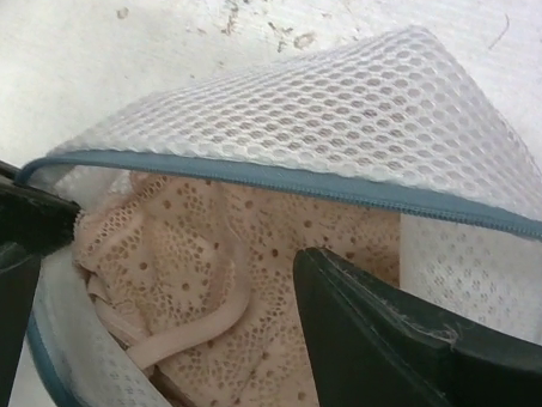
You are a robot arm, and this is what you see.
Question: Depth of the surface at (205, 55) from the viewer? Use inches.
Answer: 10.2 in

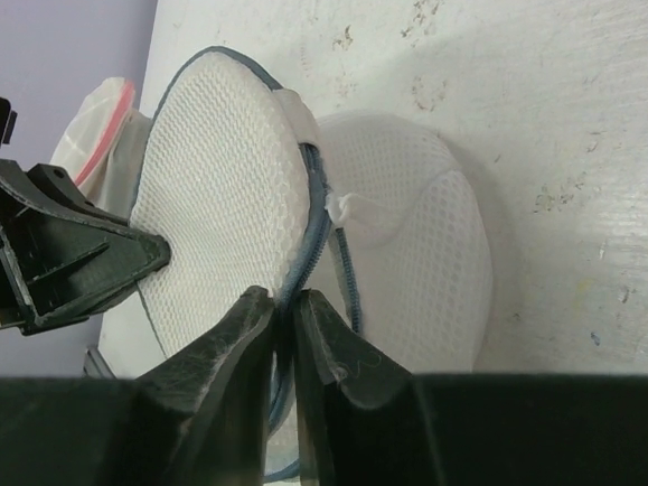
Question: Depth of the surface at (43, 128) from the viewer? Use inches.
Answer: 26.9 in

